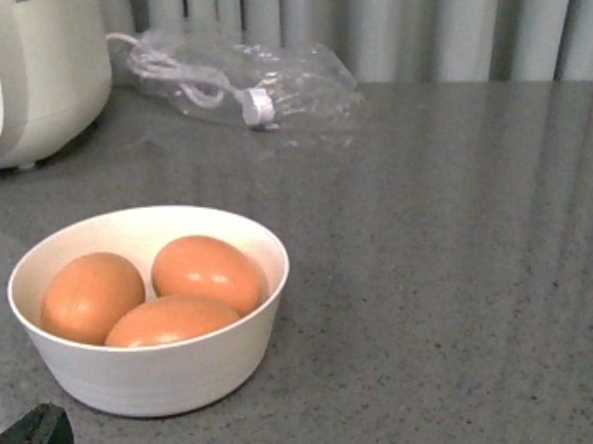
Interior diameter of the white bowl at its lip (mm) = 108
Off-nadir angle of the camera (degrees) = 63
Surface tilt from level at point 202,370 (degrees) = 76
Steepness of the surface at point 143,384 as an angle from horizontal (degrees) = 75
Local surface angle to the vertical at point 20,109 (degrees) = 9
